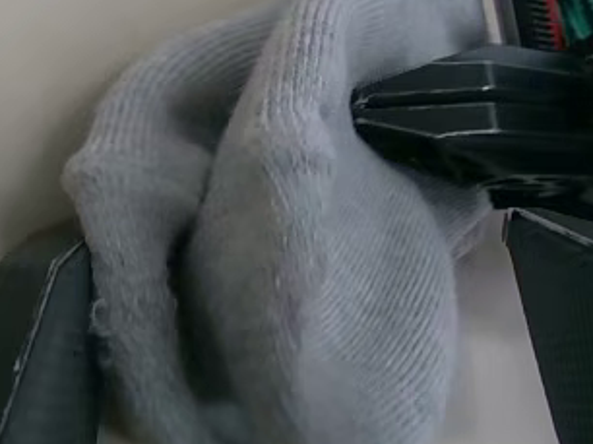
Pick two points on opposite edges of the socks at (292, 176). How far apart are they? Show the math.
True size ≈ 6.0 cm
Opposite edges: (196, 29), (444, 406)
Size in the image = sqrt((444 - 196)^2 + (406 - 29)^2) = 451 px
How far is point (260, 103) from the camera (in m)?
0.094
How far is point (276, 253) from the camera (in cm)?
8.3
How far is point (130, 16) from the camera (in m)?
0.112
